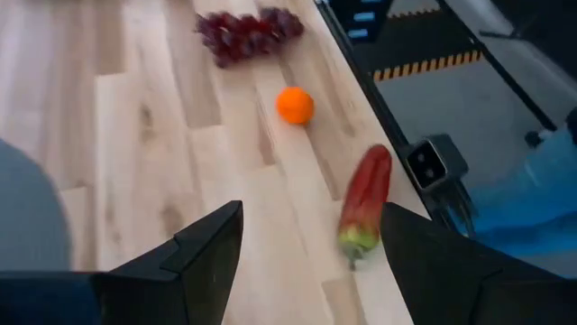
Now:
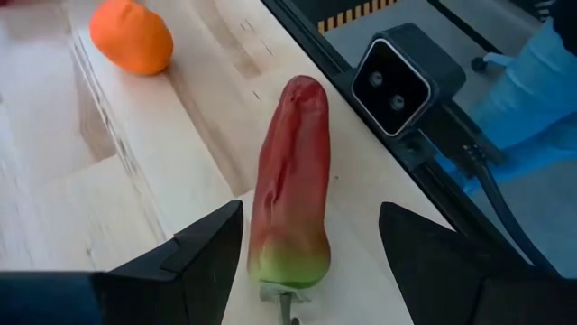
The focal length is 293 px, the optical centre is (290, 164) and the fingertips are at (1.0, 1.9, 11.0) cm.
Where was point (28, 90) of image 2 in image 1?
[234, 120]
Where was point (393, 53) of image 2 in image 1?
[432, 148]
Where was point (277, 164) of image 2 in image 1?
[361, 190]
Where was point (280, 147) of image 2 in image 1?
[364, 183]
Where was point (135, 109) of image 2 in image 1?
[286, 141]
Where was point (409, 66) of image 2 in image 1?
[439, 157]
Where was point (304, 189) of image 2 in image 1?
[373, 204]
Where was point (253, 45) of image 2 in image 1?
[353, 118]
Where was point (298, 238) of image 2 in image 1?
[367, 226]
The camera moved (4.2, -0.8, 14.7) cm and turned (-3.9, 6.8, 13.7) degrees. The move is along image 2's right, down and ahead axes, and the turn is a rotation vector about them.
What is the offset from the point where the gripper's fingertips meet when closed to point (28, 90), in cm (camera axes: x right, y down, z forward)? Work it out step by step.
Match in image 1: (234, 120)
Lens distortion: small
With the camera's turn undone = (234, 120) rotated by (3.9, -6.8, -13.7) degrees = (185, 117)
Shift in x = 185 - 28 = 157 px
Pixels from centre = 185 - 290 = -105 px
Depth = (focal length * move right - pixels from centre * move ahead) / shift = (293 * 4.2 - (-105) * 14.7) / 157 = (1230.6 - (-1543.5)) / 157 = 2774.1 / 157 = 17.7 cm
Right of the camera: about -16.1 cm
Down from the camera: about -4.5 cm
Offset = (right, down, depth) - fingertips = (-16.1, -4.5, 17.7) - (1.0, 1.9, 11.0) = (-17.1, -6.4, 6.7) cm
Would closing now pinch that exact spot? no
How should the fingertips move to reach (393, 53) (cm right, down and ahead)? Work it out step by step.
Match in image 1: (432, 148)
Lens distortion: small
With the camera's turn undone = (432, 148) rotated by (3.9, -6.8, -13.7) degrees = (383, 101)
Shift in y = 101 - 53 = 48 px
Pixels from centre = 101 - 164 = -63 px
Depth = (focal length * move down - pixels from centre * move ahead) / shift = (293 * (-0.8) - (-63) * 14.7) / 48 = (-234.4 - (-926.1)) / 48 = 691.7 / 48 = 14.4 cm
Right of the camera = (x - centre x) * depth / focal length = (393 - 290) * 14.4 / 293 = 5.1 cm
Down from the camera = (y - centre y) * depth / focal length = (53 - 164) * 14.4 / 293 = -5.5 cm
Offset = (right, down, depth) - fingertips = (5.1, -5.5, 14.4) - (1.0, 1.9, 11.0) = (4.1, -7.4, 3.4) cm
Would closing now pinch that exact spot? no
